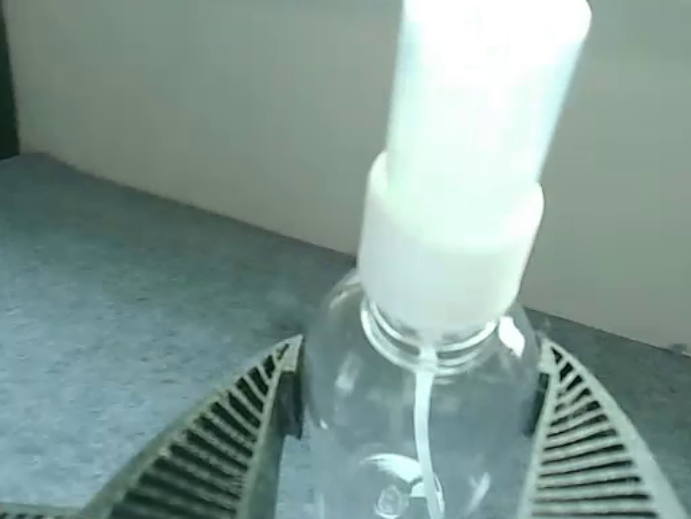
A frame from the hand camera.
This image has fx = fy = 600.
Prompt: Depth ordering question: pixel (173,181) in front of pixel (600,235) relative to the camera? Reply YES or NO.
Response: NO.

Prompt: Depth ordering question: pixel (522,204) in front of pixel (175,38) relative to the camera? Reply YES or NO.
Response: YES.

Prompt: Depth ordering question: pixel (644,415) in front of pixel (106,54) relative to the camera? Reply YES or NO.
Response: YES.

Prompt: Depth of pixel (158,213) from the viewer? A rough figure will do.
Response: Looks like 0.61 meters.

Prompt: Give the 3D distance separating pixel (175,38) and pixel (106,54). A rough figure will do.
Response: Best guess: 0.10 meters.

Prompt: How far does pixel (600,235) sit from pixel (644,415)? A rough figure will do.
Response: They're about 0.13 meters apart.

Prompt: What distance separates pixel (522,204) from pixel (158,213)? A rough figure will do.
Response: approx 0.58 meters

